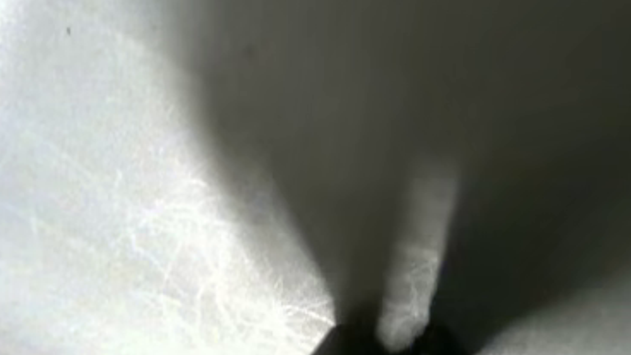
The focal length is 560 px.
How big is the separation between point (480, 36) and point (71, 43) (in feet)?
0.181

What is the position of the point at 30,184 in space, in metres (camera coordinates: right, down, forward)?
(-0.044, 0.001, 0.093)

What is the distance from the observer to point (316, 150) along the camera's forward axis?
7.9cm

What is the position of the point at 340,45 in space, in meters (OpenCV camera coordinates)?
(0.003, -0.017, 0.071)

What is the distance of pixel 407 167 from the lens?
77 millimetres

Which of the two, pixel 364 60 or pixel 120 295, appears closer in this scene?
pixel 364 60

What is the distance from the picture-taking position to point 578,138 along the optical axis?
0.227 ft

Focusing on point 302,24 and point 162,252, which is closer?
point 302,24

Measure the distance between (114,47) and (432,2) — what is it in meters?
0.043

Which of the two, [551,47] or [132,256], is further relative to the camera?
[132,256]

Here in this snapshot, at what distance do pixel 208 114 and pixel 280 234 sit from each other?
2.1cm

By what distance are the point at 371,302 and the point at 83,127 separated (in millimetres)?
51

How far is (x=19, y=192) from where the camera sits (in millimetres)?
95

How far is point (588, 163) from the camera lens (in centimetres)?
7.1

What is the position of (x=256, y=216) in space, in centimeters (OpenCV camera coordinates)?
(-0.9, 0.6, 8.7)

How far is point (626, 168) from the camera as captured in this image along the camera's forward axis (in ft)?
0.228

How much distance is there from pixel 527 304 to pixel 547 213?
0.053 feet

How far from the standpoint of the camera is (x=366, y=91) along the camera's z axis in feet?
0.241

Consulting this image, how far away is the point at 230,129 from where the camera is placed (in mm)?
81

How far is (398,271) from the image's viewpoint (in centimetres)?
8.5

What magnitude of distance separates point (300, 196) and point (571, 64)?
4.2cm
